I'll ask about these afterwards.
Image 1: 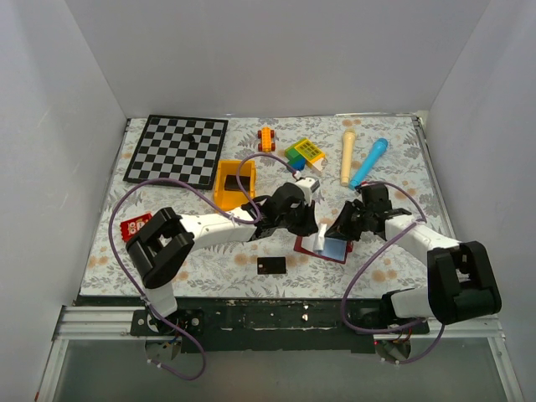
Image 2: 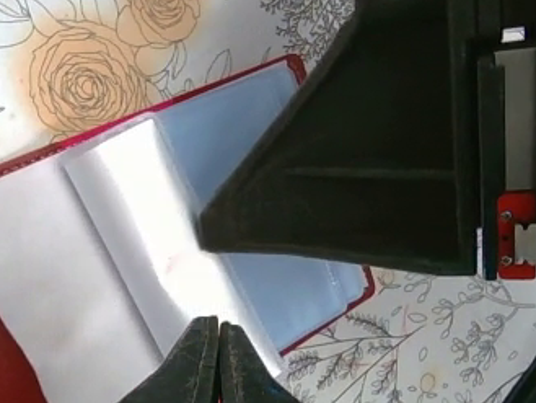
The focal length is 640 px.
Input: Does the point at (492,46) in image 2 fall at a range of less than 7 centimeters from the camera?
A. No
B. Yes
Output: A. No
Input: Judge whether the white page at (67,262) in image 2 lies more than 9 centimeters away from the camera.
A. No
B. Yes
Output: B. Yes
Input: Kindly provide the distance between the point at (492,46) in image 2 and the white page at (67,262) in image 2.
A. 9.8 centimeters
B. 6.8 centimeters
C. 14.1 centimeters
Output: C. 14.1 centimeters
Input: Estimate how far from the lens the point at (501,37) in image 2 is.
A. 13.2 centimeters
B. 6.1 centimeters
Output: A. 13.2 centimeters
